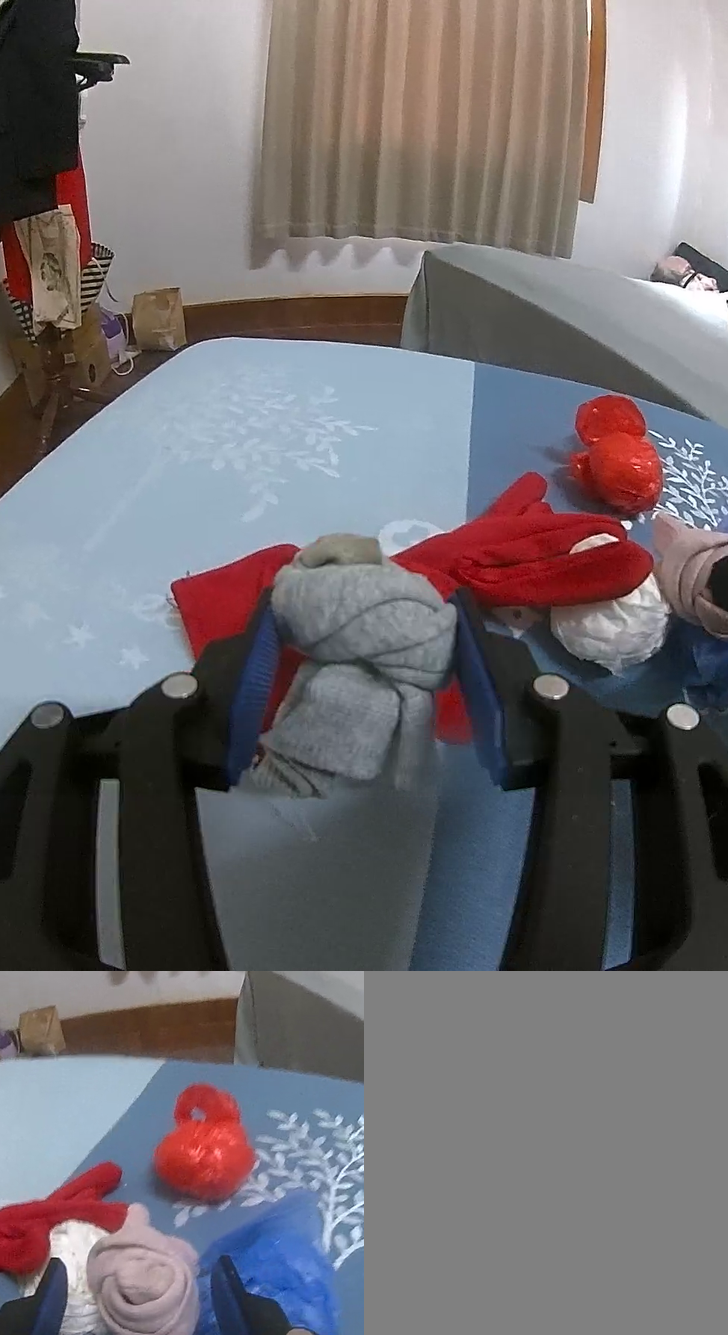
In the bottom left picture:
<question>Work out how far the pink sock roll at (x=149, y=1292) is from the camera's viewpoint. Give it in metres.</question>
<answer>0.112 metres</answer>
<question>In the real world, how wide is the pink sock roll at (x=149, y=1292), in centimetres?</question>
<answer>4.5 centimetres</answer>
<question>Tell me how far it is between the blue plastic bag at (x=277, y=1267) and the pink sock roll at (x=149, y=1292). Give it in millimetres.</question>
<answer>47 millimetres</answer>
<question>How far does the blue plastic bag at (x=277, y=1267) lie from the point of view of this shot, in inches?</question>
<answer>4.9 inches</answer>
